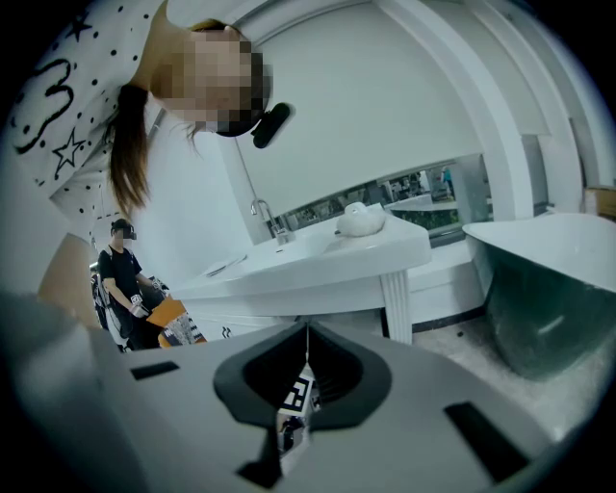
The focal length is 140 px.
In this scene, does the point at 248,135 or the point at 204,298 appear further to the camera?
the point at 248,135

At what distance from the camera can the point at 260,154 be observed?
871 millimetres

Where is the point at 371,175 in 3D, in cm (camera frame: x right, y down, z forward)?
(33.5, -39.9, 72.0)

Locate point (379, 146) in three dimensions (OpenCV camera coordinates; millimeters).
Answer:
(377, -550, 653)

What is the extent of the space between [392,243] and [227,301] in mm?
478

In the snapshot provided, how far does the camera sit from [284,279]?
259 mm

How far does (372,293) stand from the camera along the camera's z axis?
254 millimetres

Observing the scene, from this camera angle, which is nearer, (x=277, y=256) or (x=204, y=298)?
(x=204, y=298)

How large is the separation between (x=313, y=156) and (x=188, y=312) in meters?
1.13

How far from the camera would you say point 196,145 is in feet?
2.66

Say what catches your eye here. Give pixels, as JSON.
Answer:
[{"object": "tap", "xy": [263, 214]}, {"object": "green tub", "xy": [549, 299]}]

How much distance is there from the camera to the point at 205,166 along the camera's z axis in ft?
2.75

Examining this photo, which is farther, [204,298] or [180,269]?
[180,269]

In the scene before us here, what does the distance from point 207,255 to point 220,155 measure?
816 mm

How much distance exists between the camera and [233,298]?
396mm

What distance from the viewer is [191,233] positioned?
111.1cm

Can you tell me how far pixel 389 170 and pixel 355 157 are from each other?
0.20m

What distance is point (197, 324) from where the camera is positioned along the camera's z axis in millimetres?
607
